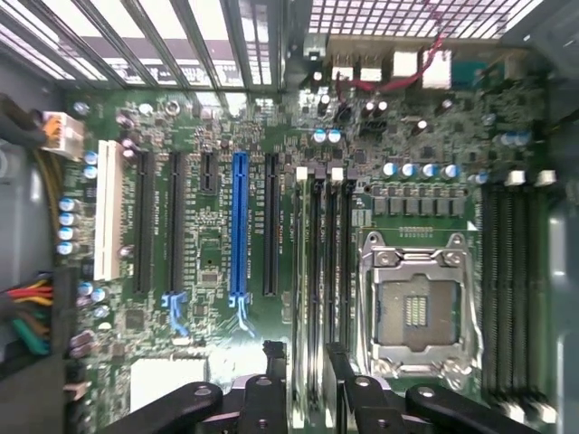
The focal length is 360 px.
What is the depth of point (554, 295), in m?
0.235
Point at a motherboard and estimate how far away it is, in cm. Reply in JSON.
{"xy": [373, 223], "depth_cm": 23.6}
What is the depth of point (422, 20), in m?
0.188
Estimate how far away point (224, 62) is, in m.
0.198
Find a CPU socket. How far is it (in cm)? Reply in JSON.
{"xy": [419, 330], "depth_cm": 23.1}
